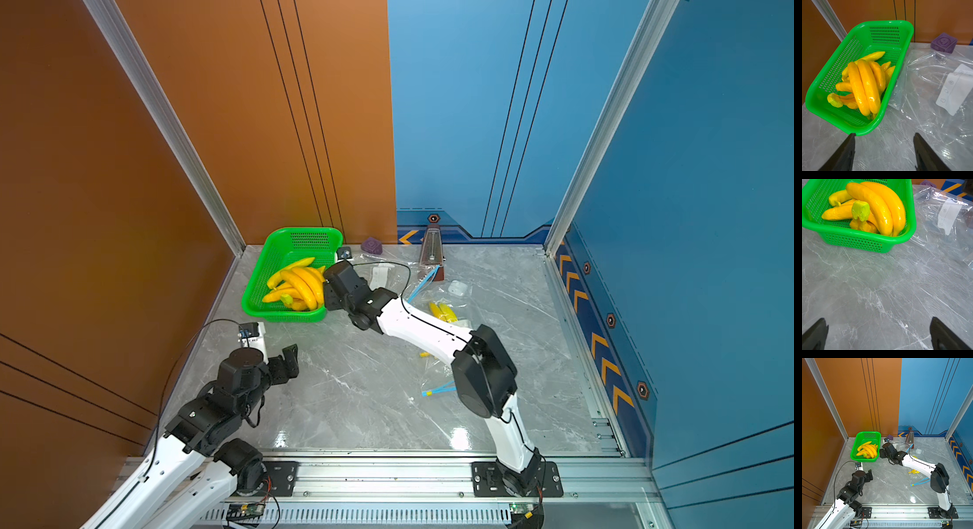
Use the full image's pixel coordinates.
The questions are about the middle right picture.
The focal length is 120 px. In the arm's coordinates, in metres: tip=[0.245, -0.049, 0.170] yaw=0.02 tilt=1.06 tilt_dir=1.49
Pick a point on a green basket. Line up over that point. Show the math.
Green basket: pixel (853, 241)
Spot straight below the gripper: (865, 332)
Offset right in the picture ≈ -0.042 m
Offset up in the picture ≈ 0.168 m
Picture right, in the arm's axes = (cos(yaw), sin(yaw)) = (cos(0.02), sin(0.02)) = (1.000, 0.020)
Picture up, in the arm's axes = (-sin(yaw), cos(yaw)) = (-0.020, 1.000)
Move = offset right · picture right + offset up · picture up = -0.042 · (1.000, 0.020) + 0.168 · (-0.020, 1.000) = (-0.045, 0.167) m
Goal = tip + move = (0.245, -0.049) + (-0.045, 0.167) = (0.200, 0.118) m
Length of the move = √((-0.045)² + 0.167²) = 0.173 m
Lined up before the move (within 0.02 m)? 0.173 ≥ 0.02, so no
